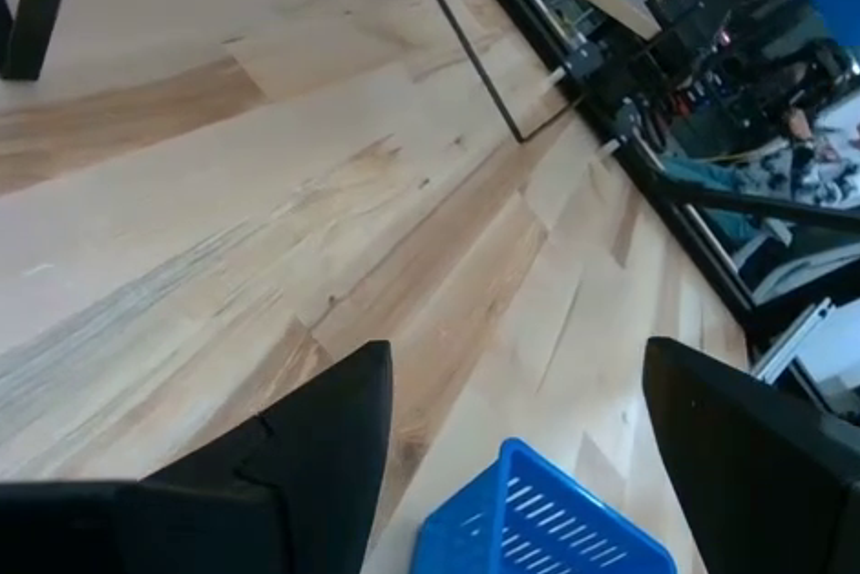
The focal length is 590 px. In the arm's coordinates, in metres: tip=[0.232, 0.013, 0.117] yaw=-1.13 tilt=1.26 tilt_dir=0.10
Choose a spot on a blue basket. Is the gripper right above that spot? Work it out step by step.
Blue basket: pixel (521, 531)
Going straight down, the gripper lands at: (173, 543)
Gap right in the image ≈ 0.133 m
Gap up in the image ≈ 0.031 m
Image right, in the arm's axes = (cos(yaw), sin(yaw)) = (cos(-1.13), sin(-1.13)) = (0.427, -0.904)
Image up, in the arm's axes = (-sin(yaw), cos(yaw)) = (0.904, 0.427)
Move = gap right · image right + gap up · image up = 0.133 · (0.427, -0.904) + 0.031 · (0.904, 0.427) = (0.085, -0.107) m
New position = tip + move = (0.232, 0.013) + (0.085, -0.107) = (0.317, -0.094) m
Length of the move = √(0.085² + (-0.107)²) = 0.137 m
Lined up (within 0.02 m)? 0.137 ≥ 0.02, so no
